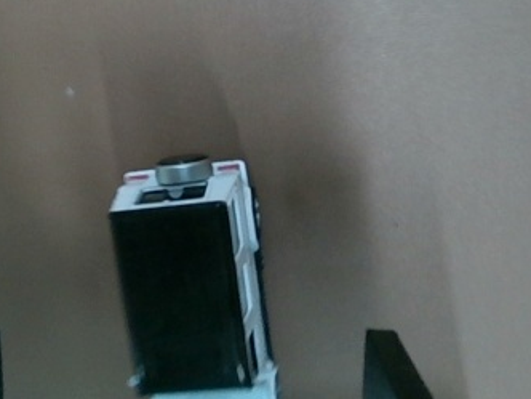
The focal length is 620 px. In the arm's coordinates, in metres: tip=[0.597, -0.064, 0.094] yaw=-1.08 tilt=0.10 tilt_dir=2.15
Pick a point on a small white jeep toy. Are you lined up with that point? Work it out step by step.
Small white jeep toy: at (189, 324)
Going straight down, the gripper lands at: (208, 283)
Gap right in the picture ≈ -0.007 m
Gap up in the picture ≈ -0.015 m
Picture right, in the arm's axes = (cos(yaw), sin(yaw)) = (cos(-1.08), sin(-1.08)) = (0.471, -0.882)
Picture up, in the arm's axes = (-sin(yaw), cos(yaw)) = (0.882, 0.471)
Move = gap right · picture right + gap up · picture up = -0.007 · (0.471, -0.882) + (-0.015) · (0.882, 0.471) = (-0.017, -0.001) m
Target = tip + move = (0.597, -0.064) + (-0.017, -0.001) = (0.580, -0.065) m
Length of the move = √((-0.017)² + (-0.001)²) = 0.017 m
Lined up (within 0.02 m)? 0.017 < 0.02, so yes
